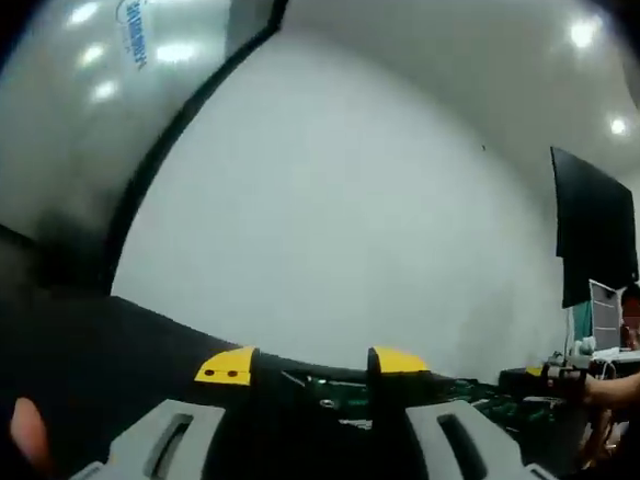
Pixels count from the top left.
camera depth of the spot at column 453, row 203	39.5 in
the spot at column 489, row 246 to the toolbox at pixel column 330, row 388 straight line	47.7 in
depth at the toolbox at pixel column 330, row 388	11.9 in
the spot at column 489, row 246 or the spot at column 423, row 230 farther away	the spot at column 489, row 246
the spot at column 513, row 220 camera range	49.0 in
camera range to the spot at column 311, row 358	25.3 in
